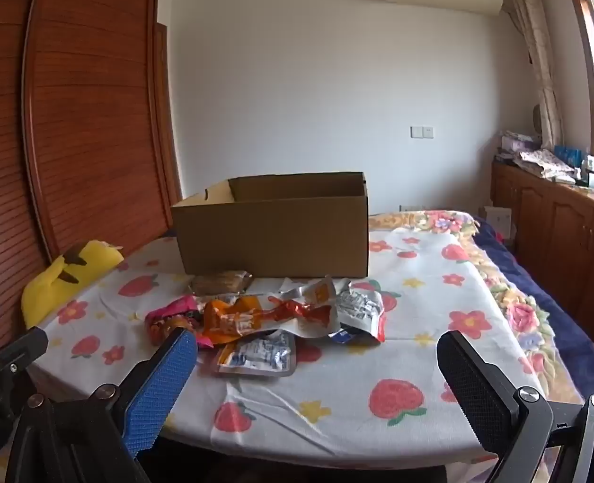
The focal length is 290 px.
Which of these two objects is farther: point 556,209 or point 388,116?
point 388,116

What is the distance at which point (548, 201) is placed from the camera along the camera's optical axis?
1.133 metres

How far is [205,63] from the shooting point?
1914 millimetres

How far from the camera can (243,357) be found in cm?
26.7

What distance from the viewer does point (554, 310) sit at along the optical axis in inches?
22.82

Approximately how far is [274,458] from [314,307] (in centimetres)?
15.9

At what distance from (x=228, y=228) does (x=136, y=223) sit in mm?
882

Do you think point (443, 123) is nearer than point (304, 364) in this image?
No

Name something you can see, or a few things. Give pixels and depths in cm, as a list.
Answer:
- orange packet (230,318): 30.0 cm
- brown bar packet (221,283): 40.2 cm
- open cardboard box (273,228): 41.1 cm
- floral blanket (514,302): 64.8 cm
- pink packet (169,311): 32.9 cm
- yellow plush toy (69,271): 62.9 cm

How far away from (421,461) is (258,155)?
2.181 m

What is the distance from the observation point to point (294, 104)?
1948 millimetres

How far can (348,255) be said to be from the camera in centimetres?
40.7

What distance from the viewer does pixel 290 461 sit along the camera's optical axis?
17.6cm

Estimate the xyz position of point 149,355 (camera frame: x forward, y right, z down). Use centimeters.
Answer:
(28.6, -17.1, 12.9)

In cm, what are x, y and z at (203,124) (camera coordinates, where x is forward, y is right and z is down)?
(211.6, -75.4, -93.0)

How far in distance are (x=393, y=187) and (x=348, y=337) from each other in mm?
1956

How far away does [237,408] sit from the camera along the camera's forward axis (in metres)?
0.220

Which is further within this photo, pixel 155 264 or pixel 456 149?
pixel 456 149
